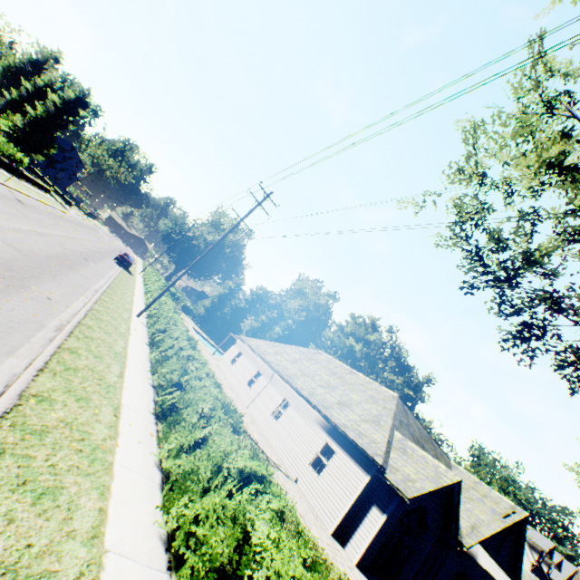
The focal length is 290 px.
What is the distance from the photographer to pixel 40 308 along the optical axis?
8.47m

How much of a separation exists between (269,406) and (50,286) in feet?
47.4

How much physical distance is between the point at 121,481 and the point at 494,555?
25.9 meters

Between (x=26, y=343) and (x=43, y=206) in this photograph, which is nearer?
(x=26, y=343)

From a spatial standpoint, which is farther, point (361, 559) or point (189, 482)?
point (361, 559)

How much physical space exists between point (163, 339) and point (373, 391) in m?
14.8

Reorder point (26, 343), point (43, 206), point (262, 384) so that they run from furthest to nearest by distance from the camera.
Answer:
1. point (43, 206)
2. point (262, 384)
3. point (26, 343)

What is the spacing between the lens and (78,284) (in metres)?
13.8

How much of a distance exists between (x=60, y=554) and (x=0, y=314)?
5.70m

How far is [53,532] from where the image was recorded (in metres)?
3.47

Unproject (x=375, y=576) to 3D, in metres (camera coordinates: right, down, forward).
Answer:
(3.51, 11.75, 11.88)

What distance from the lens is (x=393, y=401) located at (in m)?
19.4

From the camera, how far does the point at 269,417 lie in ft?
63.0

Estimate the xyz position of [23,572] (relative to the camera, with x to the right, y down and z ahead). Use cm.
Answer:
(-269, 284, 292)

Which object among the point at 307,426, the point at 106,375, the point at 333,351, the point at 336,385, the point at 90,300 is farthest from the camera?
the point at 333,351

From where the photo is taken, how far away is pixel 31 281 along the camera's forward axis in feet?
31.5

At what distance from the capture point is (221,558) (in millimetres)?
3951

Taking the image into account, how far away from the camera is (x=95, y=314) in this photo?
11547 millimetres

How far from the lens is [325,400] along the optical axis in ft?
59.2

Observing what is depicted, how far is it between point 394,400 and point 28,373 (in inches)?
763

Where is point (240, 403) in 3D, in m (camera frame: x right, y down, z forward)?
(-3.56, 8.21, 20.92)

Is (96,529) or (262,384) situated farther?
(262,384)

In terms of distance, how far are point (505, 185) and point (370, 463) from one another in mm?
13125
